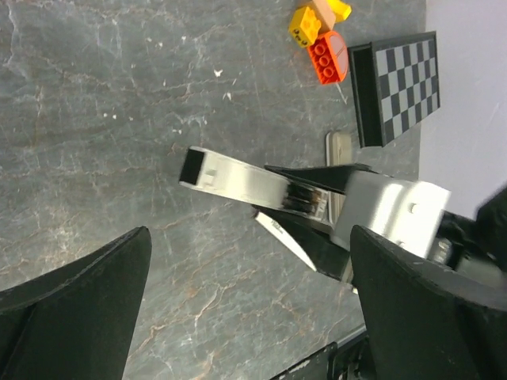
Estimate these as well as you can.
### What is the current distance between the fingertips and the remote control @ x=245, y=180?
[A] 23.6 cm
[B] 91.0 cm
[C] 46.4 cm
[D] 12.1 cm
D

